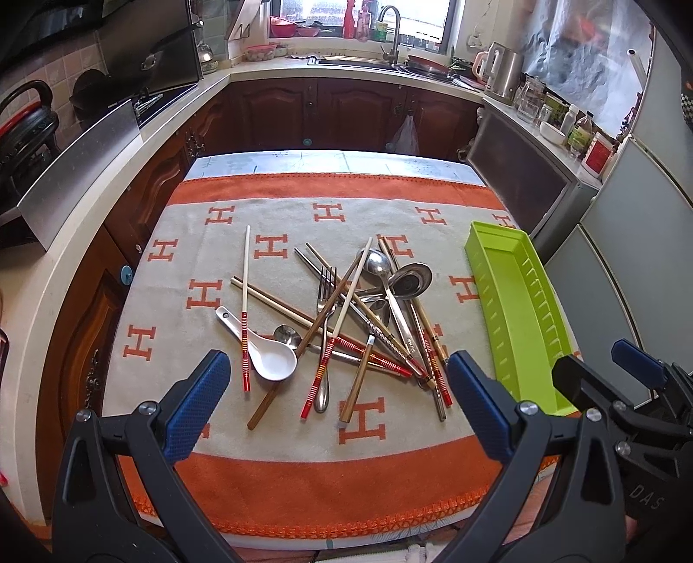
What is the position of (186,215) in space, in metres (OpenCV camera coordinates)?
(-0.255, -0.094, 0.387)

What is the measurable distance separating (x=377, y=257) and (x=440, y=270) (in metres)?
0.094

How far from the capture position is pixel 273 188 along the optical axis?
440 millimetres

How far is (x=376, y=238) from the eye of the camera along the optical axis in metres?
0.385

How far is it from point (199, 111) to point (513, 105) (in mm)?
1323

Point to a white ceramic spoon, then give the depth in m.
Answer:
(273, 360), 0.256 m

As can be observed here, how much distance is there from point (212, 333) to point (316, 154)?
0.425 metres

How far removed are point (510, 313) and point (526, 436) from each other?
0.330 metres

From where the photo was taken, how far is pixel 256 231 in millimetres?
375

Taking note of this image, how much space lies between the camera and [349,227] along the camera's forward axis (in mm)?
394

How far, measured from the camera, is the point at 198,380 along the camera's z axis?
0.085 metres

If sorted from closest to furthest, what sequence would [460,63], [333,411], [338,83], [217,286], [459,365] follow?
[459,365]
[333,411]
[217,286]
[338,83]
[460,63]

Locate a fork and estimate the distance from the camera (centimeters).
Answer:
[326, 283], 32.4 centimeters

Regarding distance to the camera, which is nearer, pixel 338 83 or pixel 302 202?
pixel 302 202

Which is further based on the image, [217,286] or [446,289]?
[446,289]

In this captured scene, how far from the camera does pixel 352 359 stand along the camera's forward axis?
268 millimetres

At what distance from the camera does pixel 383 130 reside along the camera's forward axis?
3.384 ft

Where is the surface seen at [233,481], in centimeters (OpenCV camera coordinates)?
(-10.1, 19.9, 17.9)

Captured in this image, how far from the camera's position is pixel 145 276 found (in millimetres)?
309
